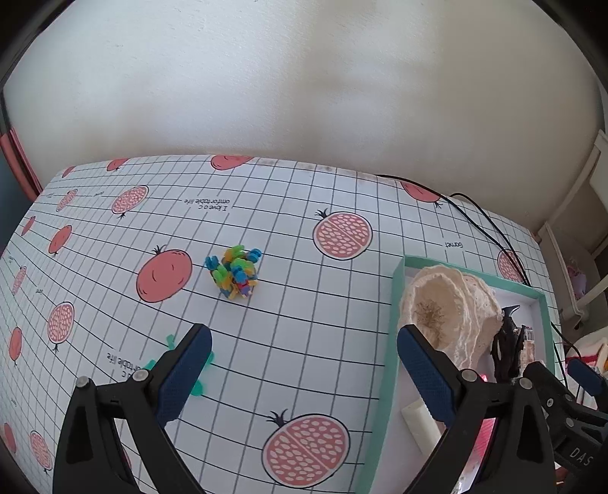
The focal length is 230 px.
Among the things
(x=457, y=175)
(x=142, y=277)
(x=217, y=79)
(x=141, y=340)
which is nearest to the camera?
(x=141, y=340)

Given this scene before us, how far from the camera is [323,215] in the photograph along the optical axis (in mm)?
267

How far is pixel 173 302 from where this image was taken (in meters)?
0.200

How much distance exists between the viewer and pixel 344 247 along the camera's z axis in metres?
0.242

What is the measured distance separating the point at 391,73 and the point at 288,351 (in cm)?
37.1

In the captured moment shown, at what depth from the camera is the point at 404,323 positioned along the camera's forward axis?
0.149 meters

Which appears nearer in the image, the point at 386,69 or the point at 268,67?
the point at 386,69

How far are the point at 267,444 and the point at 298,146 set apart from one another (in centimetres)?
41.6

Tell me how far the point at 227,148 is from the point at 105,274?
0.315 metres

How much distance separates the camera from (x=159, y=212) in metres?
0.266

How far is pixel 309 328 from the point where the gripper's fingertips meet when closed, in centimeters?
6.8

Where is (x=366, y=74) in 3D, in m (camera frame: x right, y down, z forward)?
(0.091, -0.268, 0.246)

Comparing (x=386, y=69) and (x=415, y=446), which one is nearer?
(x=415, y=446)

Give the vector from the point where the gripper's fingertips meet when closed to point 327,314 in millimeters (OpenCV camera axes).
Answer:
(22, 12, 71)

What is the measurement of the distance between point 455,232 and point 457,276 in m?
0.159

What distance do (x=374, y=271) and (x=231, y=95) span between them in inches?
14.12

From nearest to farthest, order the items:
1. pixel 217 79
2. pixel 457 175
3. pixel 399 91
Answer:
pixel 399 91 < pixel 217 79 < pixel 457 175

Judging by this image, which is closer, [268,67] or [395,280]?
[395,280]

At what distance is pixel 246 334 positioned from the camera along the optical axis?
0.618 feet

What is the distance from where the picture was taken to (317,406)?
157 mm

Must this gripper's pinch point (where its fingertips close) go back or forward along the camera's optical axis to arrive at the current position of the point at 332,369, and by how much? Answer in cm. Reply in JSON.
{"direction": "forward", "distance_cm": 4.4}

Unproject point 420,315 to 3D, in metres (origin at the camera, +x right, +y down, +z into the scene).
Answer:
(0.086, 0.039, 0.153)

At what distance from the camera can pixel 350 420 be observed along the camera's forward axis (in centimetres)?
15.1

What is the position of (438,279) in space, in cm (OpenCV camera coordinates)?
(9.5, 1.2, 14.4)

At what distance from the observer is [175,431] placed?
0.134m

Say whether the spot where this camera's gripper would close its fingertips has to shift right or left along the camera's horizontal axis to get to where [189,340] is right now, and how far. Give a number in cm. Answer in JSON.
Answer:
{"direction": "left", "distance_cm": 4.9}

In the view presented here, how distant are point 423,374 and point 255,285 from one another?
0.166m
